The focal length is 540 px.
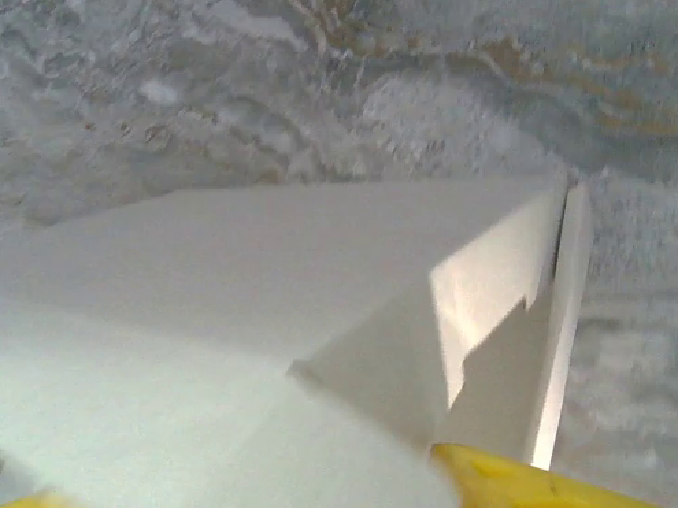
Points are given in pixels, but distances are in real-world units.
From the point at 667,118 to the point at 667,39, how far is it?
2.8 centimetres

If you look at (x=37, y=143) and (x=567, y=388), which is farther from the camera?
(x=37, y=143)

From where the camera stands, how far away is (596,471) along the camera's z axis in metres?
0.197

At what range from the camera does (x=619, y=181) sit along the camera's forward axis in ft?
0.651

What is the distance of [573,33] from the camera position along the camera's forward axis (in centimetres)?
20.8

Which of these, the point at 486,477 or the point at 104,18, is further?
the point at 104,18

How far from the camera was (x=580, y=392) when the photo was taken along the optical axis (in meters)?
0.201

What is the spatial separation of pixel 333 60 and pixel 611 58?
117 millimetres

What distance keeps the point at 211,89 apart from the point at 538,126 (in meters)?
0.172

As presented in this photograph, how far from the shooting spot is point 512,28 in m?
0.219

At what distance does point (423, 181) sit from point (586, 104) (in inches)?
2.61

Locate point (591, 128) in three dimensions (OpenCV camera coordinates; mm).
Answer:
(93, -46, 204)

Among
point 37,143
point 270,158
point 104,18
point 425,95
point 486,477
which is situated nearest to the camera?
point 486,477

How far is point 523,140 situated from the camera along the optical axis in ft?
0.705

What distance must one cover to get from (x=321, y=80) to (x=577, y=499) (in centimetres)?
22.4

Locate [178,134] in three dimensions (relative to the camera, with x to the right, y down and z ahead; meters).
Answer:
(-0.092, -0.068, 0.302)

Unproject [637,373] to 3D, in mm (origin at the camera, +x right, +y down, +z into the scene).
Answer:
(105, 42, 193)

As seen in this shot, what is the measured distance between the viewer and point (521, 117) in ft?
0.707

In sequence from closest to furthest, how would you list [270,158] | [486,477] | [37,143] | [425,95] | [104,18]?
[486,477] → [425,95] → [270,158] → [104,18] → [37,143]

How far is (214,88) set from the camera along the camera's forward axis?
0.291m

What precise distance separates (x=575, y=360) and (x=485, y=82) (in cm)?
11.5

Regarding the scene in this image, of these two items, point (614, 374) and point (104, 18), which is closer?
point (614, 374)

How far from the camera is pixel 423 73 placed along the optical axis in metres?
0.235
